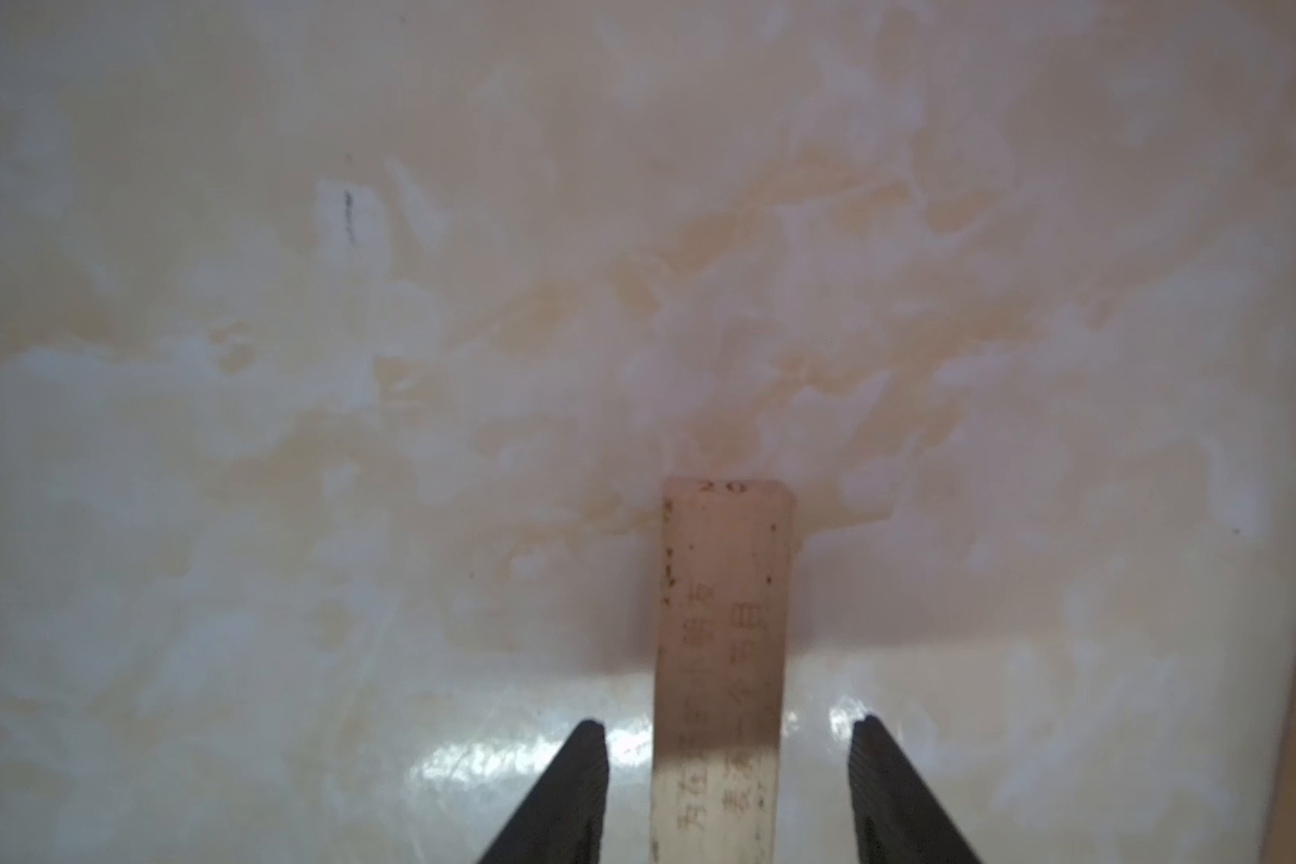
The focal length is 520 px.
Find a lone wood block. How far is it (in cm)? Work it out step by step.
Location: (718, 598)
Edge pixels: (655, 681), (783, 686)
Size in the image = sqrt((783 - 655)**2 + (686 - 681)**2) = 128 px
Real size ~ 2.4 cm
Depth = focal length * real size / size in the image = 520 * 2.4 / 128 = 9.8 cm
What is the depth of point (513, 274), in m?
0.097
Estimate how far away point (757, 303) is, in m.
0.102
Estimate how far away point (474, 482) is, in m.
0.103
